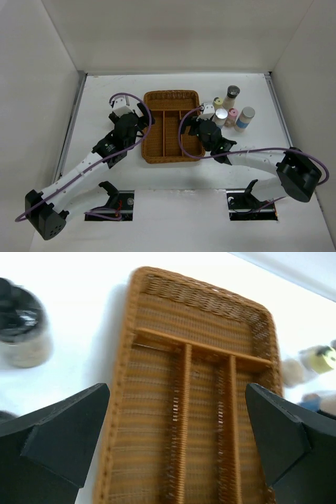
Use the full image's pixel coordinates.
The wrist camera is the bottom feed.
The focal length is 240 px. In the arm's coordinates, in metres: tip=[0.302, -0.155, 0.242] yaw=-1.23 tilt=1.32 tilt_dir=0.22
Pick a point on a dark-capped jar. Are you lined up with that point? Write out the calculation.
Dark-capped jar: at (19, 330)
Spot straight below the gripper: (120, 426)
Gap right in the image ≈ -0.122 m
Gap up in the image ≈ 0.080 m
Image right, in the arm's axes = (cos(yaw), sin(yaw)) = (cos(-1.23), sin(-1.23)) = (0.334, -0.942)
Image up, in the arm's axes = (-sin(yaw), cos(yaw)) = (0.942, 0.334)
Move = gap right · image right + gap up · image up = -0.122 · (0.334, -0.942) + 0.080 · (0.942, 0.334) = (0.035, 0.142) m
Target = tip + move = (0.302, -0.155) + (0.035, 0.142) = (0.337, -0.013) m
Length of the move = √(0.035² + 0.142²) = 0.146 m
Lined up (within 0.02 m)? 0.146 ≥ 0.02, so no
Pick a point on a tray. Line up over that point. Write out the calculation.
Tray: at (200, 330)
Spot straight below the gripper: (120, 426)
Gap right in the image ≈ 0.139 m
Gap up in the image ≈ 0.197 m
Image right, in the arm's axes = (cos(yaw), sin(yaw)) = (cos(-1.23), sin(-1.23)) = (0.334, -0.942)
Image up, in the arm's axes = (-sin(yaw), cos(yaw)) = (0.942, 0.334)
Move = gap right · image right + gap up · image up = 0.139 · (0.334, -0.942) + 0.197 · (0.942, 0.334) = (0.232, -0.065) m
Target = tip + move = (0.302, -0.155) + (0.232, -0.065) = (0.534, -0.220) m
Length of the move = √(0.232² + (-0.065)²) = 0.241 m
Lined up before the move (within 0.02 m)? 0.241 ≥ 0.02, so no
